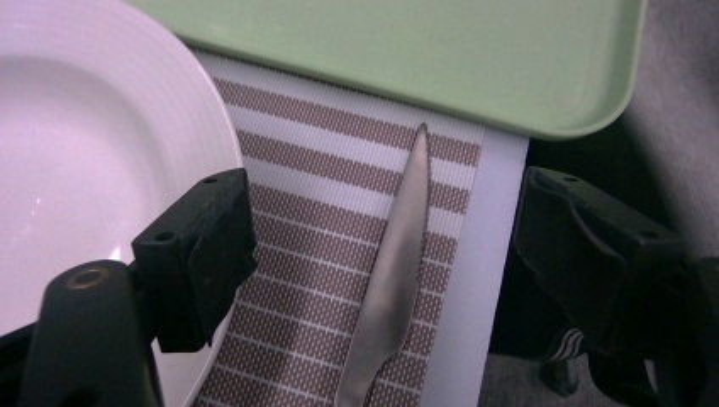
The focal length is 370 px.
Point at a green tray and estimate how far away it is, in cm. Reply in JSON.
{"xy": [441, 58], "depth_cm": 17.9}
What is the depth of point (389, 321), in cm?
15.2
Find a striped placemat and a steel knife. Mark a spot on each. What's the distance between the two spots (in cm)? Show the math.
Striped placemat: pixel (312, 255), depth: about 16.0 cm
Steel knife: pixel (394, 273), depth: about 15.6 cm
Offset in the image plane: about 3.6 cm
Depth offset = 16.0 - 15.6 = 0.4 cm
Distance = sqrt(offset in the image plane^2 + depth offset^2) = sqrt(3.6^2 + 0.4^2) = 3.6 cm
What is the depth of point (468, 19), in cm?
18.4
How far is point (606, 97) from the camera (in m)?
0.170
